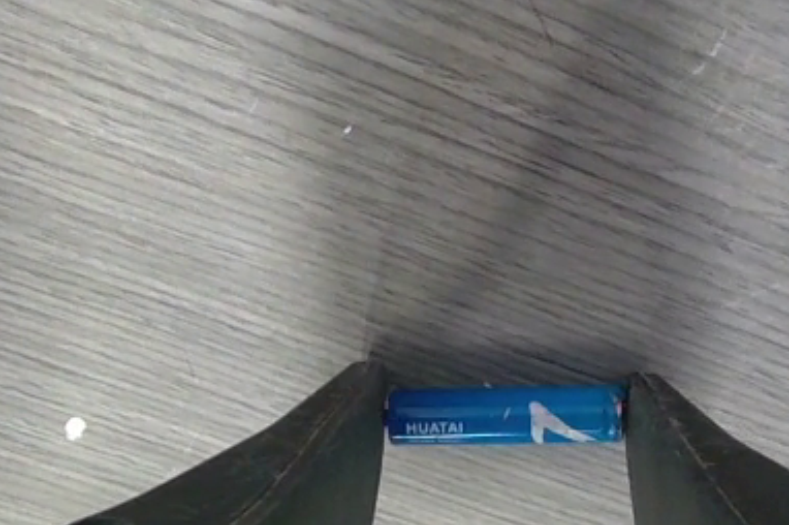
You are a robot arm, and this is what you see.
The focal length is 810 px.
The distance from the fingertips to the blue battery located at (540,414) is 10 mm.
